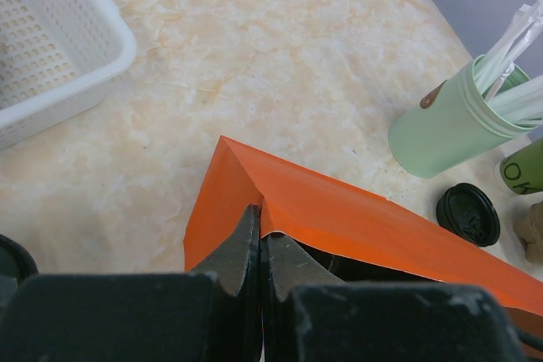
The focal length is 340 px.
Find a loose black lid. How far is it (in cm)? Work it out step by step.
Position in the image: (469, 214)
Edges: (441, 196), (500, 230)
Size in the image = sqrt((500 - 441)**2 + (230 - 196)**2) = 68 px
Actual size ~ 10.1 cm
Distance = focal length * actual size / size in the image = 340 * 10.1 / 68 = 50.5 cm
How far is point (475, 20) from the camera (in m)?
0.709
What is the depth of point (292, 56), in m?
0.532
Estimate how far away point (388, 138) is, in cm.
52.6
